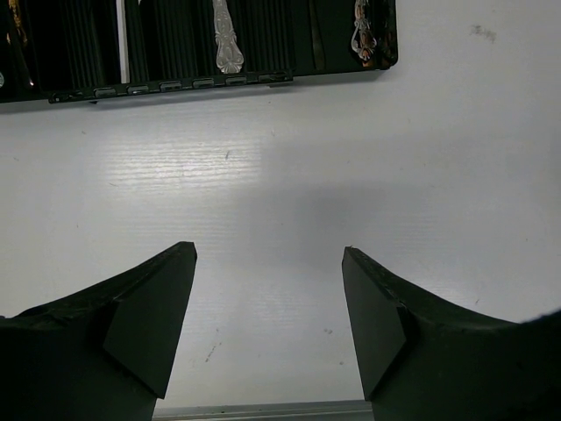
[INFO] distance from camera to point x=543, y=245: 14 inches.
[INFO] line length point x=324, y=82 to point x=529, y=122: 8 inches.
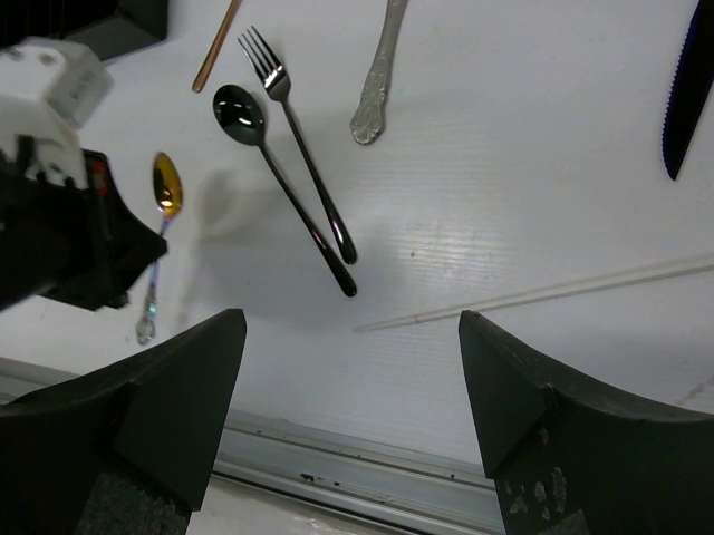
[INFO] distance from camera to point x=442, y=118: 12 inches.
[INFO] line length point x=485, y=128 to point x=447, y=252: 3 inches.
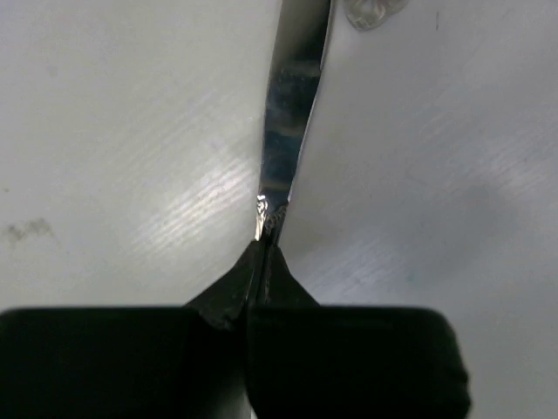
[INFO] distance from camera to point x=336, y=101: 5 inches.
[INFO] line length point x=367, y=145 to point x=330, y=247: 2 inches.
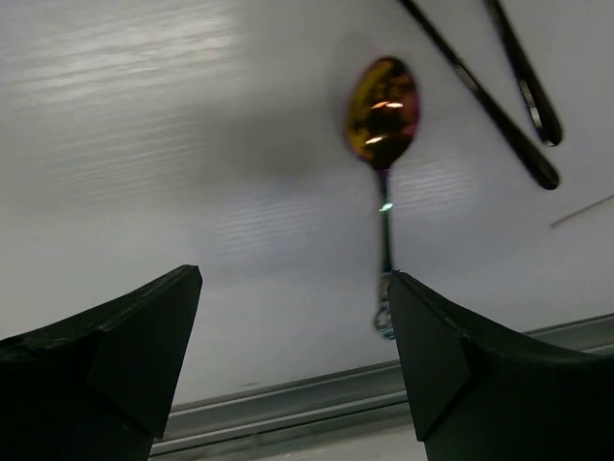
[INFO] distance from camera to point x=432, y=24: 6 inches.
[INFO] line length point x=440, y=268 to point x=6, y=323: 10 inches.
